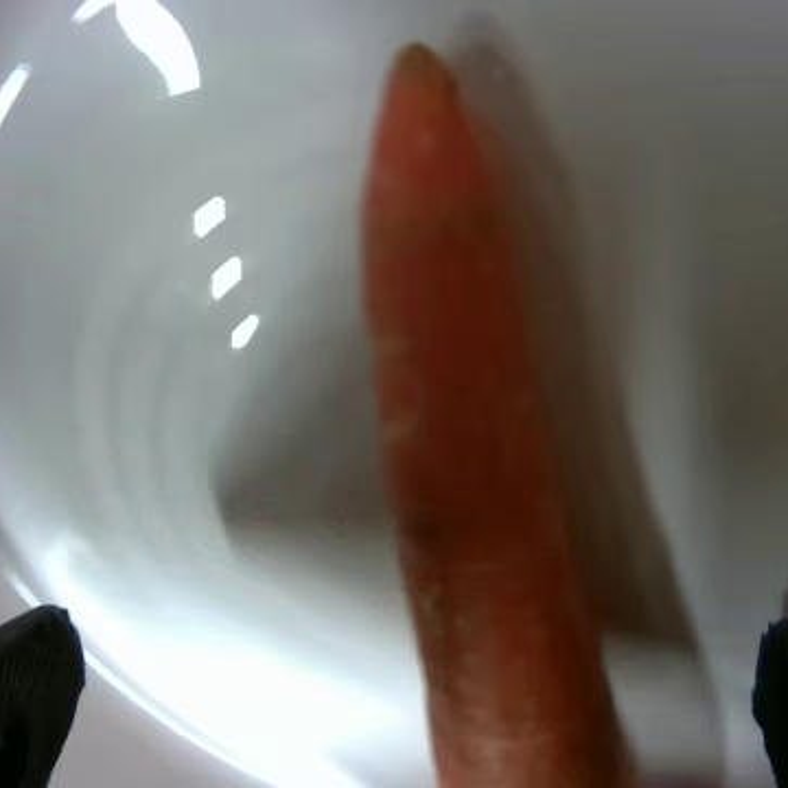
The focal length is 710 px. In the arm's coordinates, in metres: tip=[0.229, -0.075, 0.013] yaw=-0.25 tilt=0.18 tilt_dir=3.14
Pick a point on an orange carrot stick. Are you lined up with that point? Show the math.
Orange carrot stick: pixel (473, 441)
Spot straight below the gripper: (419, 620)
Error right in the picture ≈ 0.005 m
Error up in the picture ≈ 0.027 m
Picture right, in the arm's axes = (cos(yaw), sin(yaw)) = (cos(-0.25), sin(-0.25)) = (0.969, -0.247)
Picture up, in the arm's axes = (-sin(yaw), cos(yaw)) = (0.247, 0.969)
Move = error right × picture right + error up × picture up = 0.005 × (0.969, -0.247) + 0.027 × (0.247, 0.969) = (0.012, 0.025) m
Target = tip + move = (0.229, -0.075) + (0.012, 0.025) = (0.241, -0.050) m
Length of the move = √(0.012² + 0.025²) = 0.028 m
Lined up (within 0.02 m)? 0.028 ≥ 0.02, so no
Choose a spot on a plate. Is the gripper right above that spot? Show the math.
Plate: pixel (93, 373)
Spot straight below the gripper: (419, 620)
Error right in the picture ≈ -0.051 m
Error up in the picture ≈ 0.028 m
Picture right, in the arm's axes = (cos(yaw), sin(yaw)) = (cos(-0.25), sin(-0.25)) = (0.969, -0.247)
Picture up, in the arm's axes = (-sin(yaw), cos(yaw)) = (0.247, 0.969)
Move = error right × picture right + error up × picture up = -0.051 × (0.969, -0.247) + 0.028 × (0.247, 0.969) = (-0.043, 0.040) m
Target = tip + move = (0.229, -0.075) + (-0.043, 0.040) = (0.186, -0.035) m
Length of the move = √((-0.043)² + 0.040²) = 0.059 m
Lined up (within 0.02 m)? 0.059 ≥ 0.02, so no
